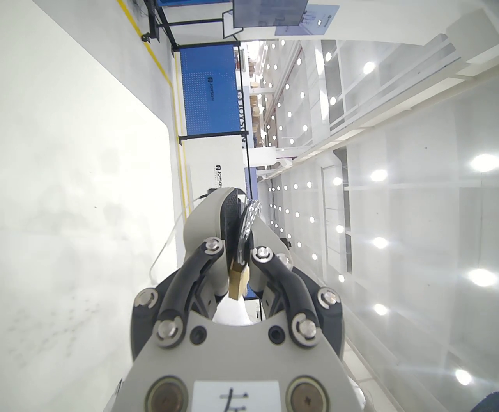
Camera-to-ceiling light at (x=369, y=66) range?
497.3 cm
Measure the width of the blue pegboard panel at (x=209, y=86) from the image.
89.9 cm
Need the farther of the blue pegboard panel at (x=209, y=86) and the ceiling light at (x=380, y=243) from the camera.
The ceiling light
